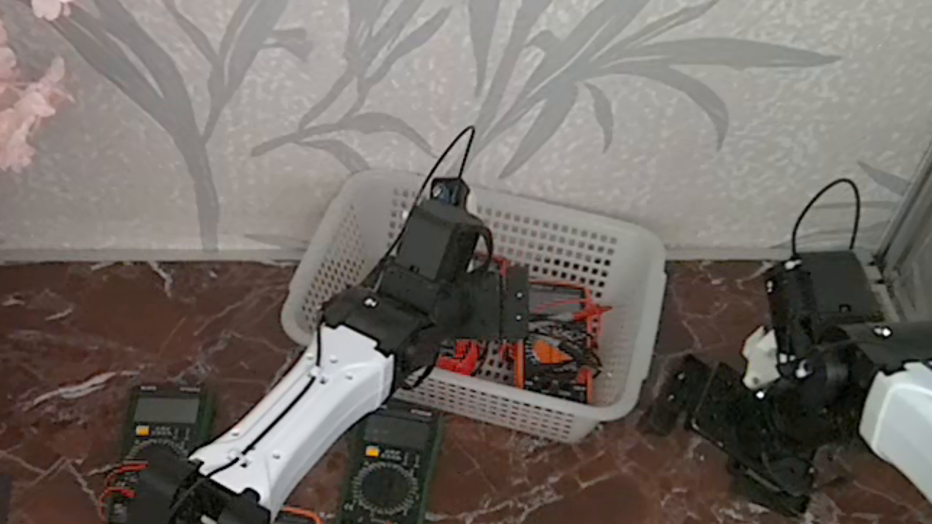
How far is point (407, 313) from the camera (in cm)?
83.5
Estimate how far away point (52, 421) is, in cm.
109.0
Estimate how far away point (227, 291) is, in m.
1.215
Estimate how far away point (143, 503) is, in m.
0.705
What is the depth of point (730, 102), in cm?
112.4
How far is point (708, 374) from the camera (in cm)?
83.0
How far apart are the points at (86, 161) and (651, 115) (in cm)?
61.5
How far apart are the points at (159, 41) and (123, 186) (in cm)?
19.4
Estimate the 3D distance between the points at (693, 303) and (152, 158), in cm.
62.5
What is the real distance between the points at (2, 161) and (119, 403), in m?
0.416
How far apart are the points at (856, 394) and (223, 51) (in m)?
0.688
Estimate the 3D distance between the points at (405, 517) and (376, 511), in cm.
2.8
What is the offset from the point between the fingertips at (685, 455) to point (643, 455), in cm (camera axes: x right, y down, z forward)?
0.9, 1.5, 15.7
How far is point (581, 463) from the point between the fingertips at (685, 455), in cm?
16.2
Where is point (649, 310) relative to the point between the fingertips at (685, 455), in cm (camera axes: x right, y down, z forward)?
1.1, -12.9, 14.6
